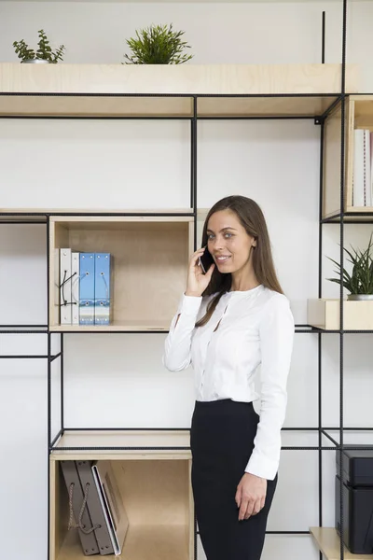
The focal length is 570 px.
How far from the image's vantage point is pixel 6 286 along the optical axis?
2494 millimetres

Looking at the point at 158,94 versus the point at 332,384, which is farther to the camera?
the point at 332,384

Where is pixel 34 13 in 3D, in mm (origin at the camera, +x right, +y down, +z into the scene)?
(-660, -1152, 2479)

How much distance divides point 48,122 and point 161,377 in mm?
1211

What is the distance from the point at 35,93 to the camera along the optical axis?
208 cm

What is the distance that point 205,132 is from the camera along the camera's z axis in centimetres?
250

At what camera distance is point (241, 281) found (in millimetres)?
1820

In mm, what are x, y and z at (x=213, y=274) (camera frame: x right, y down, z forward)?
(89, -17, 1917)

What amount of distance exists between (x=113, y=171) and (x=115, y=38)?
1.87ft

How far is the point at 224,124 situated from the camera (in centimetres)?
250

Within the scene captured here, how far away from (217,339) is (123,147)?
1.15m

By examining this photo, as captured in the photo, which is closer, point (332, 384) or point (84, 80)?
point (84, 80)

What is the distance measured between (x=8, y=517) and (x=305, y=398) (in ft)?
4.56

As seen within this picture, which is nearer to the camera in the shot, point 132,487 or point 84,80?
point 84,80

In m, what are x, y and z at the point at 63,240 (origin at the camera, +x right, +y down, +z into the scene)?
(-0.49, -0.16, 2.29)

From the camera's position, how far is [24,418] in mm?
2494

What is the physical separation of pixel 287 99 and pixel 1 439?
1849 mm

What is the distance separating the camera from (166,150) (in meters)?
2.50

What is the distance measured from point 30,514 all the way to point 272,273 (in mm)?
1583

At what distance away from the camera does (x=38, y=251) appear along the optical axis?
8.21ft

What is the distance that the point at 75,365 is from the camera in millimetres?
2492
